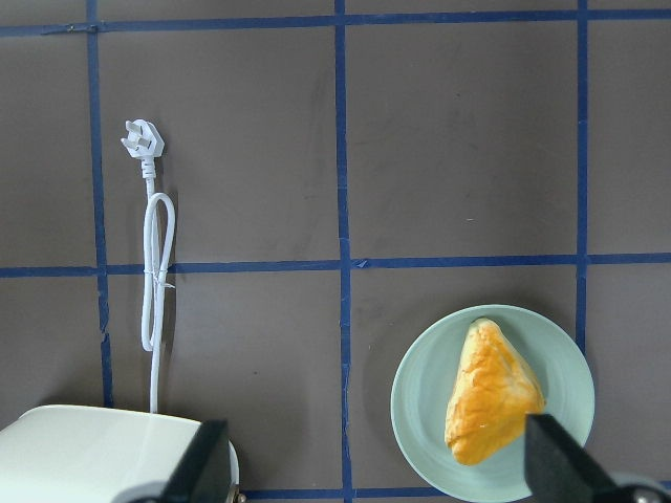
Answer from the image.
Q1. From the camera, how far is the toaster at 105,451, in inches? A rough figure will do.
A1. 16 inches

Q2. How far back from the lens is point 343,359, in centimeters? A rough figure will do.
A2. 50 centimeters

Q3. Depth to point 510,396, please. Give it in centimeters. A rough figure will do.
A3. 45 centimeters

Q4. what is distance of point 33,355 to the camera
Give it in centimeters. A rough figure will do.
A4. 50 centimeters

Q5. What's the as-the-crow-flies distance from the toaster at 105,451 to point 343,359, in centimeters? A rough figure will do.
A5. 23 centimeters

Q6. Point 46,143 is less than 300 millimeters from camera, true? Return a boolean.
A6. false

